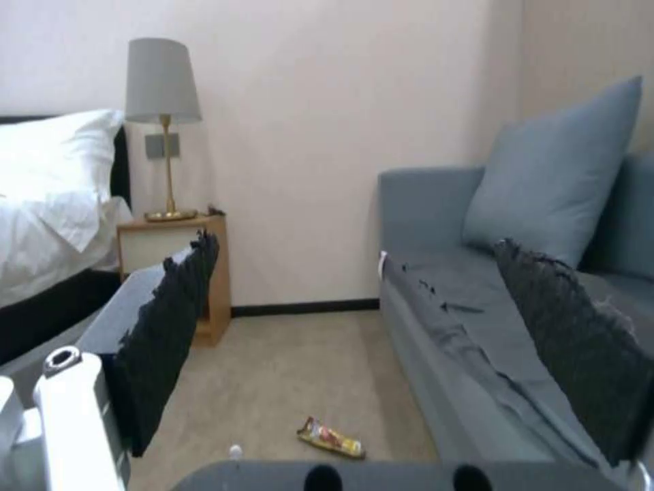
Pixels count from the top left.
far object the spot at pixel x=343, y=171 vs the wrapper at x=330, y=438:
spot at pixel x=343, y=171
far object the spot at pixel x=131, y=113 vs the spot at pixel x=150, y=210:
spot at pixel x=150, y=210
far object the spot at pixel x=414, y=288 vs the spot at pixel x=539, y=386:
spot at pixel x=414, y=288
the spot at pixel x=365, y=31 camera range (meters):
1.70
